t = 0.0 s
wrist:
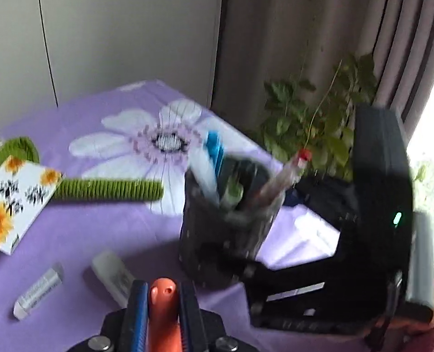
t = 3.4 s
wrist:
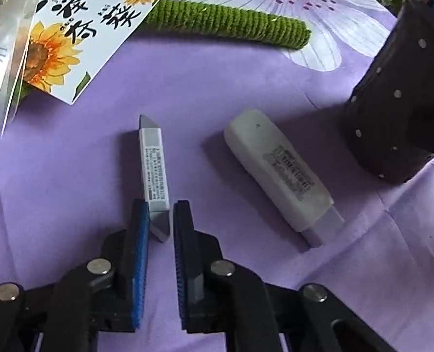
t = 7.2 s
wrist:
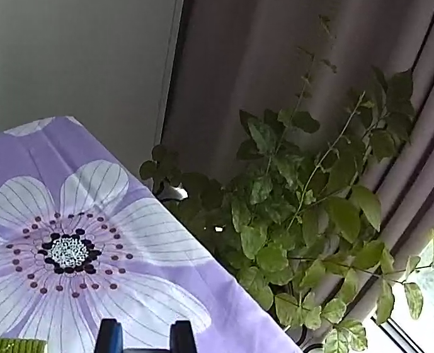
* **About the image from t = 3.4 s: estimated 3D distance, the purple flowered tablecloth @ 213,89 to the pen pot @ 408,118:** 11.6 cm
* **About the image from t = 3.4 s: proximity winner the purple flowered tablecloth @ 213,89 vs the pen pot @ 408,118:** the pen pot
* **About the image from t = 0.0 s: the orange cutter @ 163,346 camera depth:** 10.0 cm
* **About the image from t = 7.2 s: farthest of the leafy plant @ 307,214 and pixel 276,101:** pixel 276,101
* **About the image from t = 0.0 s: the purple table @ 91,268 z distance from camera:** 22.8 cm
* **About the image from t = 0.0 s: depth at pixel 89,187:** 27.5 cm
